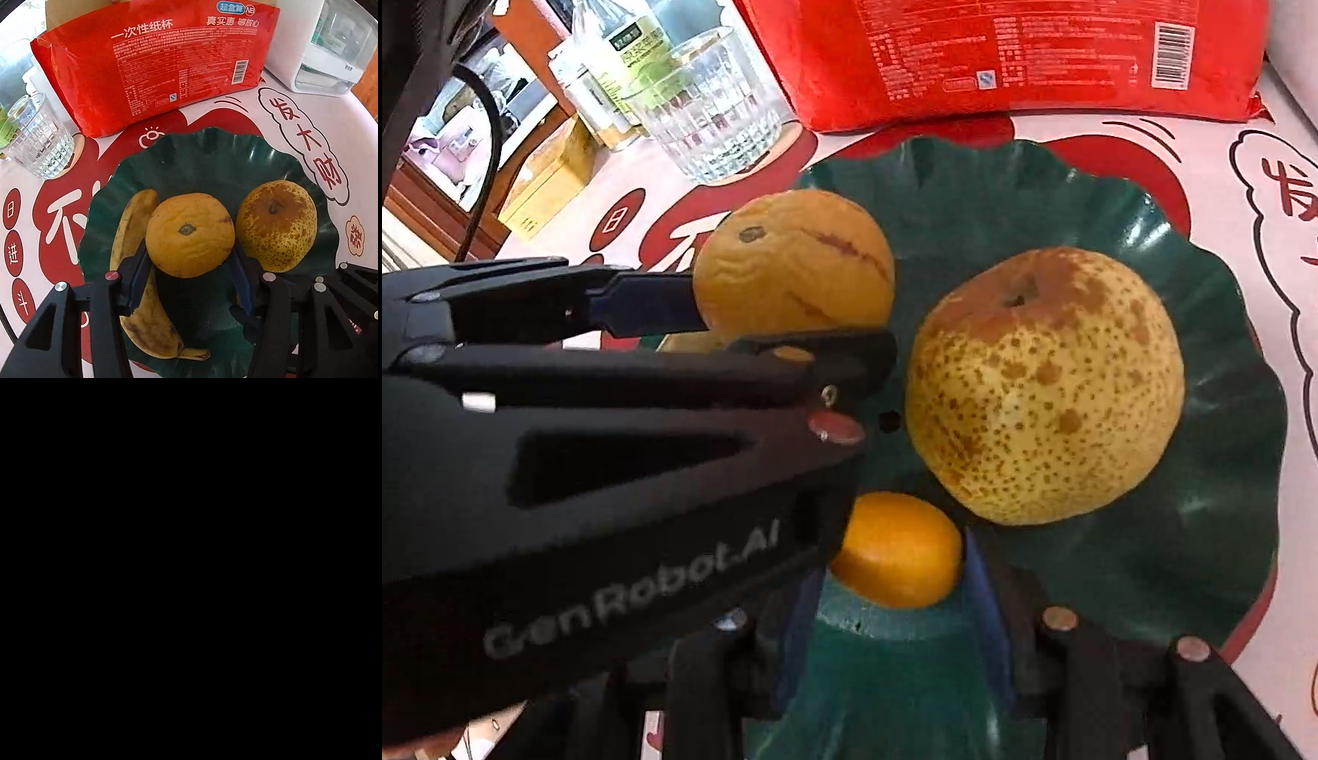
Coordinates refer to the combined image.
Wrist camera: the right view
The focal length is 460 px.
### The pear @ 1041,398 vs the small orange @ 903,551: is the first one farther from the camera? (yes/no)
No

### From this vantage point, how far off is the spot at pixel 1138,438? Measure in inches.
Roughly 3.0 inches

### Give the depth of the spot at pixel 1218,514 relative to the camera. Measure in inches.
Roughly 3.3 inches

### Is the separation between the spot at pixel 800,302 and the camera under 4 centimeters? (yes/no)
No

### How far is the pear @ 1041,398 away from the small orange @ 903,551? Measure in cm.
Roughly 4.9 centimeters

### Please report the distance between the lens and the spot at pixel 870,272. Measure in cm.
Roughly 10.8 centimeters

